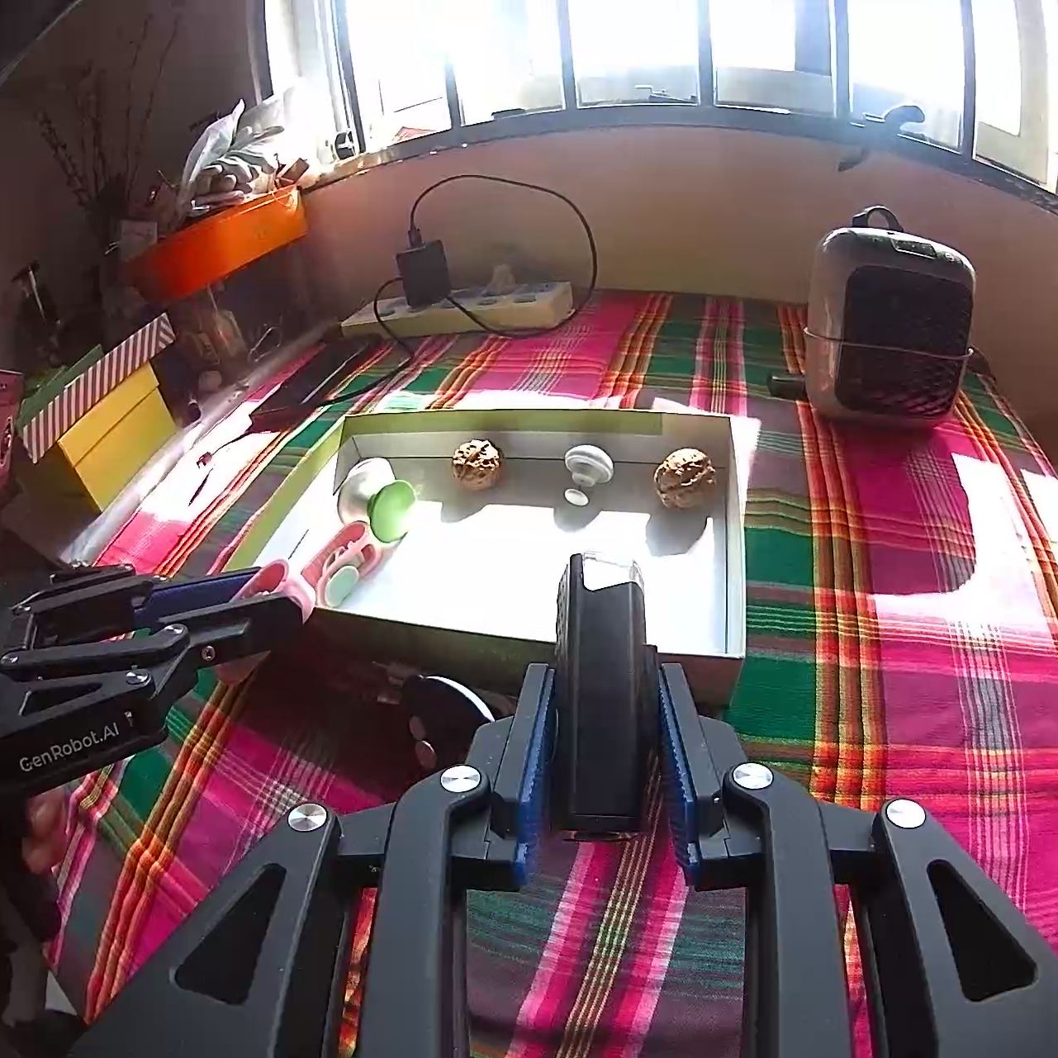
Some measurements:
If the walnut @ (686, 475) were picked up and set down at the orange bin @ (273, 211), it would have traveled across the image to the left.
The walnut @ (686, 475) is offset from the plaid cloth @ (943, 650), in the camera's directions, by 11.2 centimeters to the left, 8.0 centimeters up and 5.1 centimeters forward.
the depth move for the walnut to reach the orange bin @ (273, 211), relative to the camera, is farther
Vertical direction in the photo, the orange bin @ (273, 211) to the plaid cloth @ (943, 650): down.
